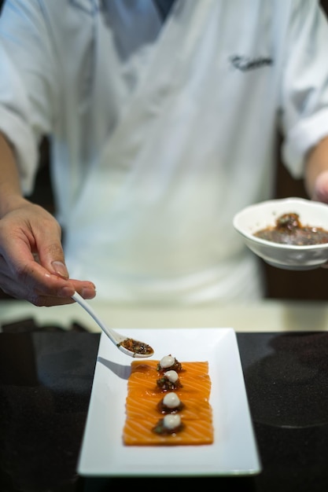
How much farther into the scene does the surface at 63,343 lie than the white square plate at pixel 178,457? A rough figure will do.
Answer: The surface at 63,343 is 19 cm farther back.
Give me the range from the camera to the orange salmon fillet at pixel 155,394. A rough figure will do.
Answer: Maybe 72 cm.
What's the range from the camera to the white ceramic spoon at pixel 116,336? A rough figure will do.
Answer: The camera is 77 cm from the white ceramic spoon at pixel 116,336.
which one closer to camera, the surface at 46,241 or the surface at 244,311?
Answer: The surface at 46,241, it seems.
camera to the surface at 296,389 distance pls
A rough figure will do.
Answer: Estimated at 75 cm.
